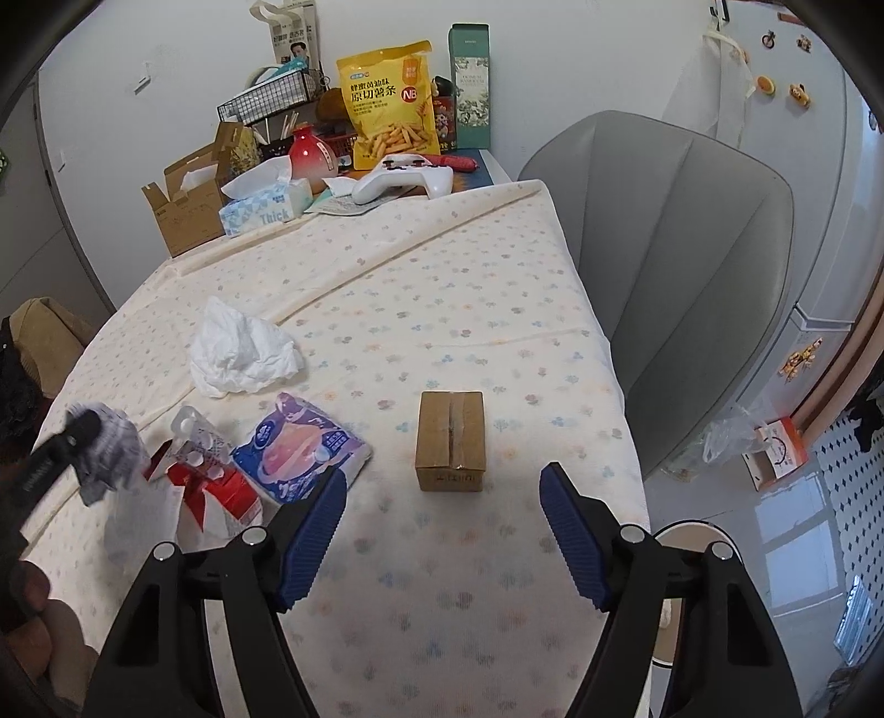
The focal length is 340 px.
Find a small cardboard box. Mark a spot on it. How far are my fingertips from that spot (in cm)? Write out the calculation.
Where the fingertips would meet: at (444, 472), depth ≈ 12.9 cm
Small cardboard box: at (450, 439), depth ≈ 15.6 cm
Forward = object depth - fingertip depth = 15.6 - 12.9 = 2.7 cm
Right of the fingertips ≈ 0.3 cm
Down from the fingertips ≈ -0.8 cm
Total distance = √(forward² + right² + down²) = √(2.7² + 0.3² + (-0.8)²) = 2.8 cm
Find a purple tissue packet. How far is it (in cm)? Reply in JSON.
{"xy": [300, 447], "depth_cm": 16.3}
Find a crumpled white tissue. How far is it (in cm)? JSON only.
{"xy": [238, 348], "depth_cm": 19.7}
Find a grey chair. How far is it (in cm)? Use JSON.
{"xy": [679, 265], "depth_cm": 36.9}
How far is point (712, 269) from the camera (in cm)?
31.7
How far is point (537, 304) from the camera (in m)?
0.261
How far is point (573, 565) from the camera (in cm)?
7.5
